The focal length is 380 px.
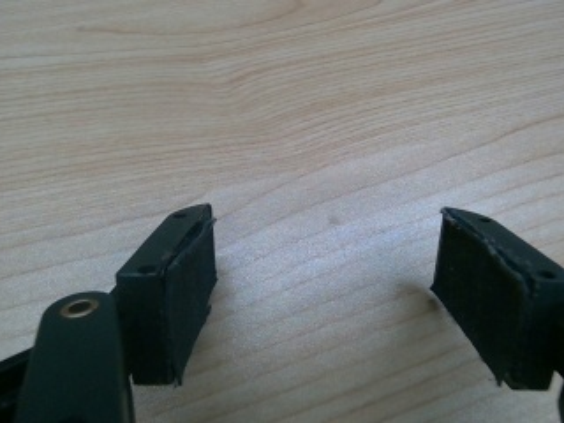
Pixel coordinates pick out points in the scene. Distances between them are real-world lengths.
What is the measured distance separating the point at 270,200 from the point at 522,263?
0.072m

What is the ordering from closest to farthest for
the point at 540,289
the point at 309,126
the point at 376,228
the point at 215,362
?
1. the point at 540,289
2. the point at 215,362
3. the point at 376,228
4. the point at 309,126

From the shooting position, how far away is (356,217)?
119 mm

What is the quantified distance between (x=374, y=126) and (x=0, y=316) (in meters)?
0.128

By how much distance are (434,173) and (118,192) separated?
0.103 m

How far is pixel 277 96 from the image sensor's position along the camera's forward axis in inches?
5.72

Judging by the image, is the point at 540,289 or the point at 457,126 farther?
the point at 457,126

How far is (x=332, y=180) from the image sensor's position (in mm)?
126

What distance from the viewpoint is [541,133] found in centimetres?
14.1

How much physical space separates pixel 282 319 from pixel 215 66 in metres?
0.104

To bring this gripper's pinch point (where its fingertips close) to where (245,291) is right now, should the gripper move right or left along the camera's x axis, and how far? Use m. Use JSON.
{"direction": "left", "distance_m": 0.022}

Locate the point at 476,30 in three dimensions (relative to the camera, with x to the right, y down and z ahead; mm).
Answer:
(89, -83, 173)

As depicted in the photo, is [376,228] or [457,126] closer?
[376,228]

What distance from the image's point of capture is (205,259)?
0.276 feet

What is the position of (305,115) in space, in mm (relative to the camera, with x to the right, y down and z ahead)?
(9, -35, 140)

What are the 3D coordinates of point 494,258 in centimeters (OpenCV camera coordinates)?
(4.1, 0.9, 7.3)

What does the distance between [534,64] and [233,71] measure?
12.9cm

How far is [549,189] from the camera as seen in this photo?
0.127 metres

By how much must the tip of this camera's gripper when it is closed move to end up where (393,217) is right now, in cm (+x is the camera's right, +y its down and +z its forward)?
(2.3, -0.6, 0.6)

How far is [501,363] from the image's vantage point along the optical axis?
0.233 feet

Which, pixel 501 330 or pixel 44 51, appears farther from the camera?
pixel 44 51

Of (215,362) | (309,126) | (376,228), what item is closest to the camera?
(215,362)

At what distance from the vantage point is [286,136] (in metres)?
0.135

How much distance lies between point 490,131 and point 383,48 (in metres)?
0.057

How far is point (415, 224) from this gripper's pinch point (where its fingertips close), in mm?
30

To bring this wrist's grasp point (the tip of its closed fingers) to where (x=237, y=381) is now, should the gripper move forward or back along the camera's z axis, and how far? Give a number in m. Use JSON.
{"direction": "back", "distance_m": 0.019}

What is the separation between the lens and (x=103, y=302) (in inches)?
2.47
